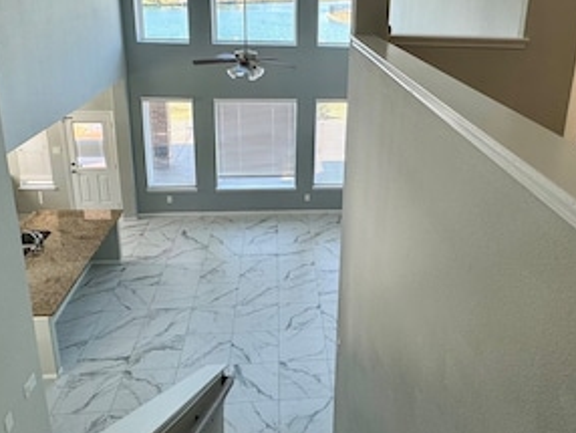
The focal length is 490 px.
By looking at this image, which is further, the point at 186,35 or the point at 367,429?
the point at 186,35

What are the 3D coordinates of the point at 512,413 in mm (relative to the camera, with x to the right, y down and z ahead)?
(504, 424, 1116)

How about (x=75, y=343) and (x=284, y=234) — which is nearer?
(x=75, y=343)

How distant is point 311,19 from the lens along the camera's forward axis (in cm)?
796

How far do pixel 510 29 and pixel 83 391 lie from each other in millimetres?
5587

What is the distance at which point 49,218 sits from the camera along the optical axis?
7797mm

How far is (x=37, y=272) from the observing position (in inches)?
258

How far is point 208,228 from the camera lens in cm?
892

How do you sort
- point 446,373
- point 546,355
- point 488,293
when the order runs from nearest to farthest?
point 546,355 < point 488,293 < point 446,373

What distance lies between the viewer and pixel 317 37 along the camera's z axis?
809 centimetres

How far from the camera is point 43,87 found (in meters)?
5.13

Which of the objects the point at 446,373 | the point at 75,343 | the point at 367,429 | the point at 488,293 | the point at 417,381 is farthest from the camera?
the point at 75,343

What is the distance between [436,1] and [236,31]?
4132 millimetres

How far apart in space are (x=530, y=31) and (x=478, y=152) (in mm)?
2594

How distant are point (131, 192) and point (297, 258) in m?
3.17

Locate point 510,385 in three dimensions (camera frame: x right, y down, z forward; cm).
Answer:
(50, 36, 111)

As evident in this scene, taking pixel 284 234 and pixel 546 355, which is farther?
pixel 284 234

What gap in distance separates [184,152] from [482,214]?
822cm

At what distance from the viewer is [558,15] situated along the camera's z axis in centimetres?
307

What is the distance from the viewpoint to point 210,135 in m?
8.80

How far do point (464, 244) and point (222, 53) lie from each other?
7.65m

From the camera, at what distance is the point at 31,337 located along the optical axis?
3.88 metres

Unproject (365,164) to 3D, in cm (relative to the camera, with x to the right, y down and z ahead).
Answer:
(42, -29, 256)
